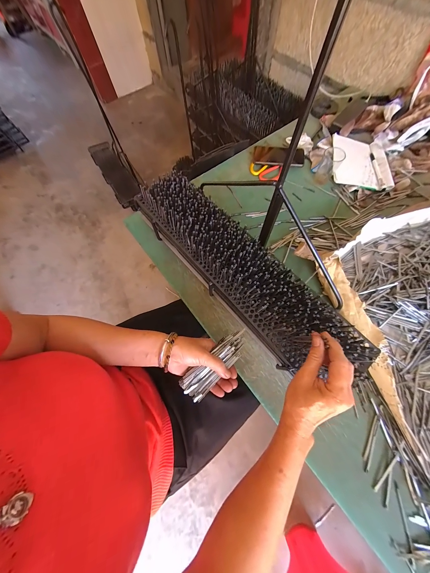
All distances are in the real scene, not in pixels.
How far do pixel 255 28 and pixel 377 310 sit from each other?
1248mm

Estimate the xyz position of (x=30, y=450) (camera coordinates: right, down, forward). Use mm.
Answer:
(-165, 147, 173)

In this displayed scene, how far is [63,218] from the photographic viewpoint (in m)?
1.394

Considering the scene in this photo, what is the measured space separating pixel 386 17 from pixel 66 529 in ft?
4.604

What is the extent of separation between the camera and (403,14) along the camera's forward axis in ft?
2.060

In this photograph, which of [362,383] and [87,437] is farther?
[362,383]

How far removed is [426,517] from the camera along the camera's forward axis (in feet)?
1.077

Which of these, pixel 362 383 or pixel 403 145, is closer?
pixel 362 383

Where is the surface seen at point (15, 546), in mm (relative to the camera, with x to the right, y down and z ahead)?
(-140, 182, 135)

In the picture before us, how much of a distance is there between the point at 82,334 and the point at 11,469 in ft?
0.585

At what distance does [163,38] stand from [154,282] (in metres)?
1.784

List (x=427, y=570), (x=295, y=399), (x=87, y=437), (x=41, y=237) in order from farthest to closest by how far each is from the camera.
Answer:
(x=41, y=237) → (x=427, y=570) → (x=295, y=399) → (x=87, y=437)

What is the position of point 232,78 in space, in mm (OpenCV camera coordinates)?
(98, -1158, 1078)

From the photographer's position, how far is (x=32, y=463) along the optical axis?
0.555 feet

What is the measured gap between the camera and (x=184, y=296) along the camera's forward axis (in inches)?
19.16

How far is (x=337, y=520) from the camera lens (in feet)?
2.566

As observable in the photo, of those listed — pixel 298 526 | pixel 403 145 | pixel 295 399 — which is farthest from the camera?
pixel 298 526

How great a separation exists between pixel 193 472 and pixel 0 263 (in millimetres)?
1855

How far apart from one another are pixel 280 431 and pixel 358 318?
305 millimetres

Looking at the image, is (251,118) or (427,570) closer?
(427,570)

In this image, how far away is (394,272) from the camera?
1.574 feet

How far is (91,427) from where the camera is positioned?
230 millimetres

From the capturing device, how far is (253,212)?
58.4cm
